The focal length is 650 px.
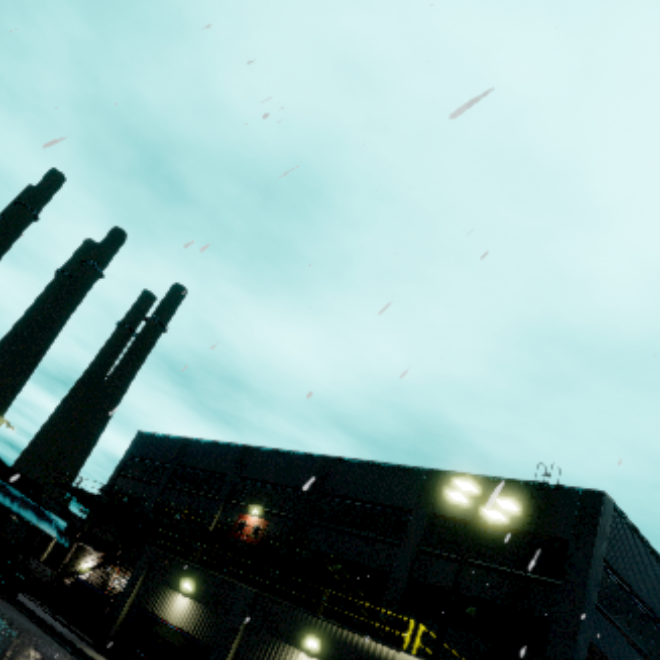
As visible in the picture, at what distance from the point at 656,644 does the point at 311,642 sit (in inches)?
691

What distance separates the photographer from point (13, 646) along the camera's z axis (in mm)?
17729

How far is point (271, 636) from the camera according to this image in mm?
25394

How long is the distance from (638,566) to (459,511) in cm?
760

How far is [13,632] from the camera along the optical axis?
20.7 metres

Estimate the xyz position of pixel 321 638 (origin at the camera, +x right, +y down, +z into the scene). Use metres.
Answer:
(-0.65, 10.41, 24.07)

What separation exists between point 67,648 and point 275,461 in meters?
20.4

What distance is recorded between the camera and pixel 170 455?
5329 cm

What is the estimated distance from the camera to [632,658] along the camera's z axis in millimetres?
30980

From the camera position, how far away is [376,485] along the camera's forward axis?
125 ft

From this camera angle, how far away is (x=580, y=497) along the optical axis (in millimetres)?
30732

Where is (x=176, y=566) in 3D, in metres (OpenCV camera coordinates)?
(-7.58, 10.78, 31.11)

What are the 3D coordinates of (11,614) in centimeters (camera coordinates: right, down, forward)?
(-1300, 1115, 2572)

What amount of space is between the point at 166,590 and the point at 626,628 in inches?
779

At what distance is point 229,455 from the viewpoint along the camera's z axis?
48387 millimetres

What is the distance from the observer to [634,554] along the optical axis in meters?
32.1
